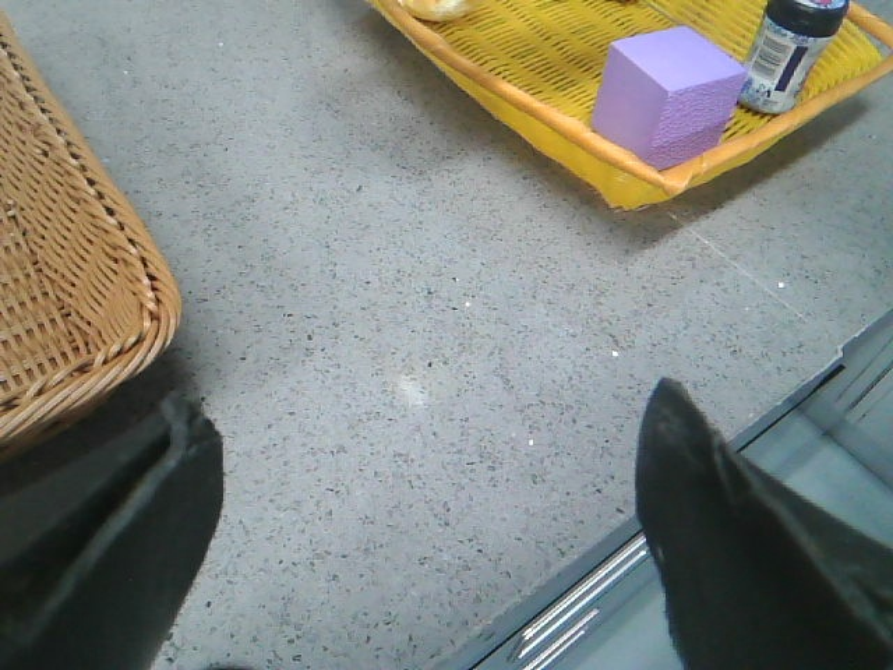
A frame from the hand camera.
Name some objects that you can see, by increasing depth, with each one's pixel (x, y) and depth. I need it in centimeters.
brown wicker basket: [88, 299]; 31.2 cm
purple cube: [669, 97]; 38.7 cm
black-capped bottle: [793, 35]; 44.6 cm
yellow basket: [536, 66]; 51.1 cm

